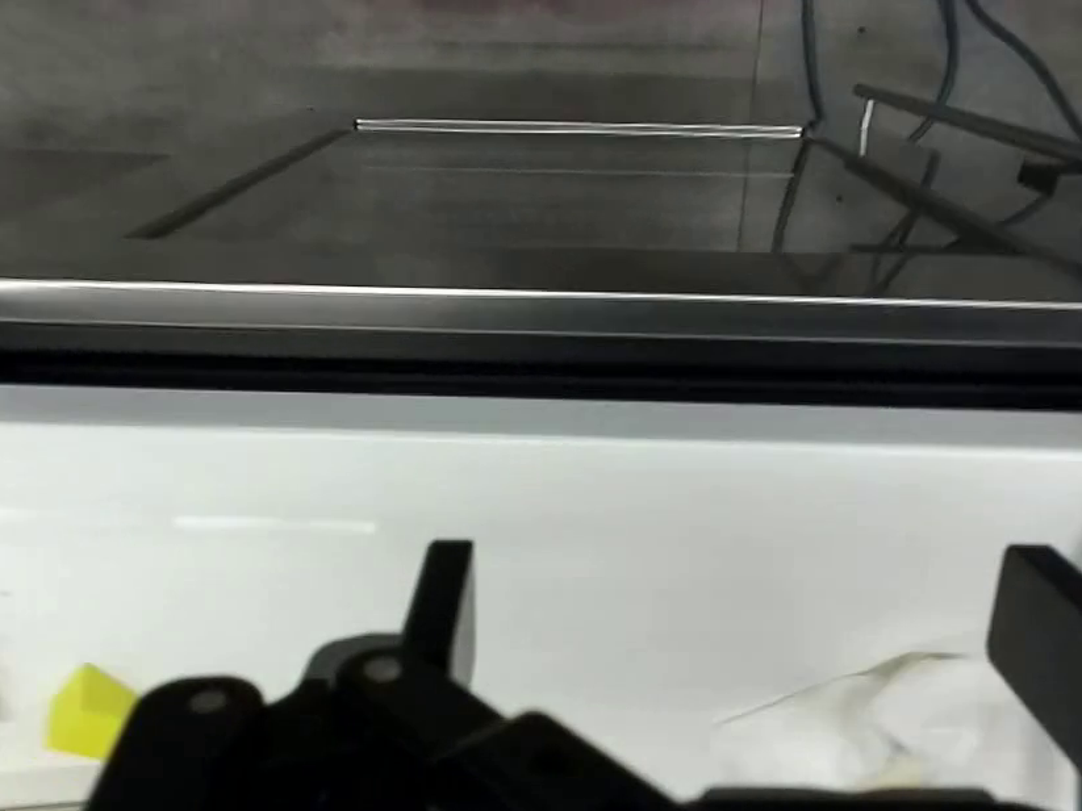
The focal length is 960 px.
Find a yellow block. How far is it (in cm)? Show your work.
Location: (95, 701)
Opposite edges: (68, 753), (106, 675)
Size in the image = √((106 - 68)² + (753 - 675)²) = 87 px
True size ≈ 3.5 cm
Depth = focal length · true size / size in the image = 960 · 3.5 / 87 = 38.6 cm
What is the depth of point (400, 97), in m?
1.099
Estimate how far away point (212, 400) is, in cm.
38.5
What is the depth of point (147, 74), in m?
1.093
